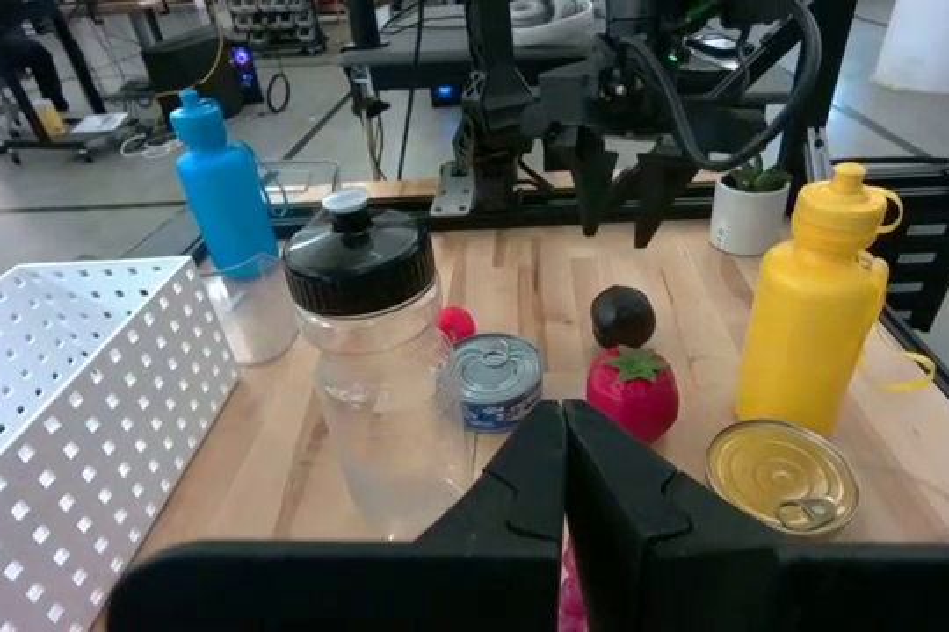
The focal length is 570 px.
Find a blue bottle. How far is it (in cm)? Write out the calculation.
Location: (218, 176)
Edges: (189, 90), (254, 274)
Span in pixels = √((254 - 189)² + (274 - 90)²) = 195 px
Actual span ≈ 19.0 cm
Depth = focal length · actual span / span in pixels = 570 · 19.0 / 195 = 55.5 cm
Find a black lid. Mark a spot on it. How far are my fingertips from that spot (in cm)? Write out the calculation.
Where the fingertips would meet: pixel (563, 420), depth ≈ 11.0 cm
Black lid: pixel (359, 265), depth ≈ 23.6 cm
Forward = object depth - fingertip depth = 23.6 - 11.0 = 12.6 cm
Right of the fingertips ≈ -7.3 cm
Down from the fingertips ≈ -4.2 cm
Straight-line distance = √(forward² + right² + down²) = √(12.6² + (-7.3)² + (-4.2)²) = 15.2 cm
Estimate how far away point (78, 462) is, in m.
0.32
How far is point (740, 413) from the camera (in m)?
0.43
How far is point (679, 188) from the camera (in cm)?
42.3
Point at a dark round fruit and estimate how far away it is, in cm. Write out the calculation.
Location: (621, 308)
Edges: (591, 316), (654, 316)
Span in pixels = 654 - 591 = 63 px
Actual span ≈ 5.3 cm
Depth = focal length · actual span / span in pixels = 570 · 5.3 / 63 = 48.0 cm
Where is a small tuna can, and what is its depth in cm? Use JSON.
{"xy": [496, 357], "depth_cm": 46.0}
